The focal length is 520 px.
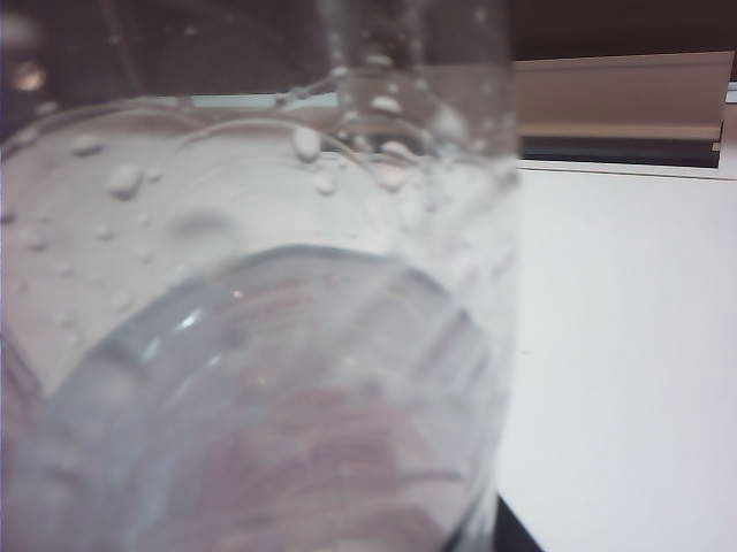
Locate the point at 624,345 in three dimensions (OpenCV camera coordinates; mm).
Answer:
(112, 32, 236)

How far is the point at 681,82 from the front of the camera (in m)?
0.418

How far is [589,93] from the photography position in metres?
0.456

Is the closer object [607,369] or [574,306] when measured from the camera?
[607,369]

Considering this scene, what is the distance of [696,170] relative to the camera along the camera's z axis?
14.21 inches

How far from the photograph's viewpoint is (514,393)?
0.224 meters

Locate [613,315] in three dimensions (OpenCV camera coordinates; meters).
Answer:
(0.115, 0.020, 0.255)

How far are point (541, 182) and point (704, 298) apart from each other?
0.159 metres

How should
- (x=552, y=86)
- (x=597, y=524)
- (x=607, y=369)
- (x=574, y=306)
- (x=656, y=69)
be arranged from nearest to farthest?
(x=597, y=524), (x=607, y=369), (x=574, y=306), (x=656, y=69), (x=552, y=86)

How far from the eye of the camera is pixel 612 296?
0.266 meters

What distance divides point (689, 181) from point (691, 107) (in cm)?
11.2

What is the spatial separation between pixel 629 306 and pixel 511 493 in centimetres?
12.1

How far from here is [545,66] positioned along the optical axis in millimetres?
465

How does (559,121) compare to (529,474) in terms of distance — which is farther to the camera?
(559,121)

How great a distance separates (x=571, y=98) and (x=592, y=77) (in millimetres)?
23

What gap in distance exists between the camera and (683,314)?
247mm

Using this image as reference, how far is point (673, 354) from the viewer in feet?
0.744

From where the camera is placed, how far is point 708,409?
0.201 metres

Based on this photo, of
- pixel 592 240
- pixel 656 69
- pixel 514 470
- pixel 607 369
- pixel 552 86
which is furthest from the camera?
pixel 552 86

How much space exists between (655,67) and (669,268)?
229 mm

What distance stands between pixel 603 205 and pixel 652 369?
6.00 inches

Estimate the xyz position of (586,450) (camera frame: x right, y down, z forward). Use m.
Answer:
(0.079, 0.065, 0.196)

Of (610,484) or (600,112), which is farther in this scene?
(600,112)
